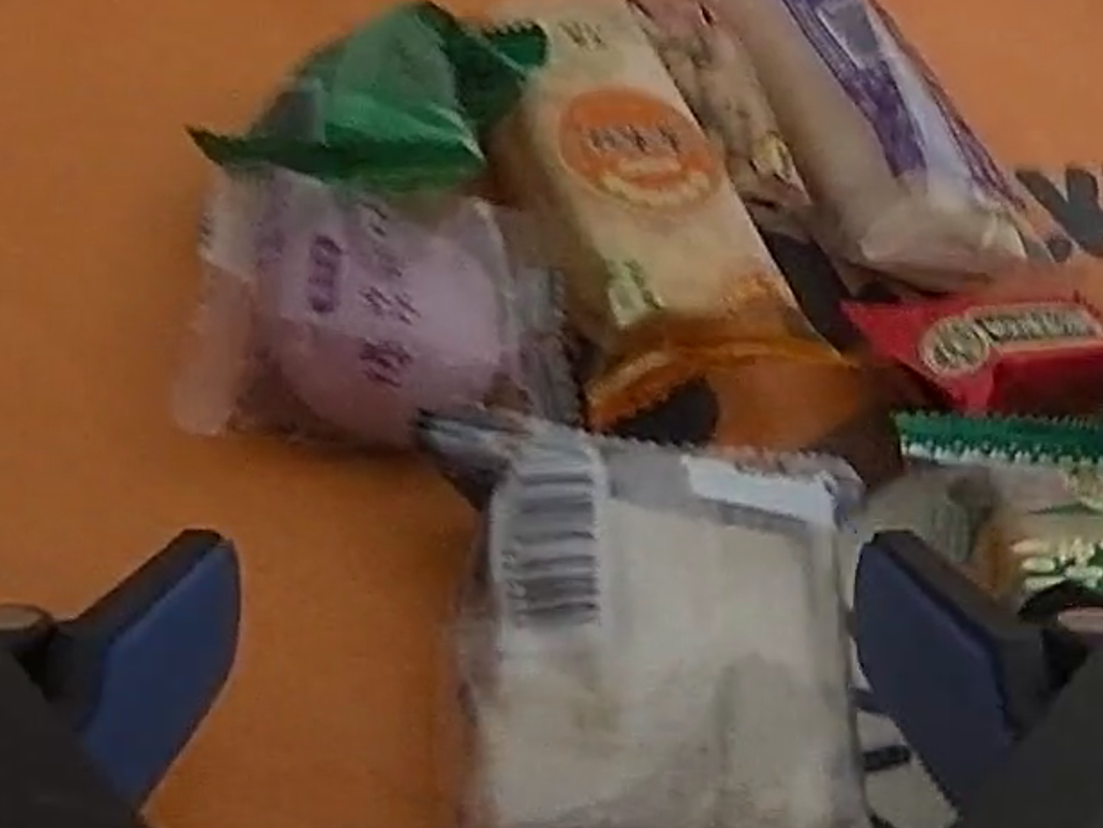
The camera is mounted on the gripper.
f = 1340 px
Prompt: Which one is farther, camera-wise: the orange-red snack pack at pixel (x=1023, y=347) or the barcode at pixel (x=545, y=518)?
1: the orange-red snack pack
2: the barcode
Response: 1

Prompt: Give me the width of the barcode at pixel (x=545, y=518), please.
Response: 15 mm.

Prompt: If you stretched a string from the barcode at pixel (x=545, y=518) straight to the orange-red snack pack at pixel (x=1023, y=347), how long would it be?
1: 119 mm
2: 218 mm
Response: 1

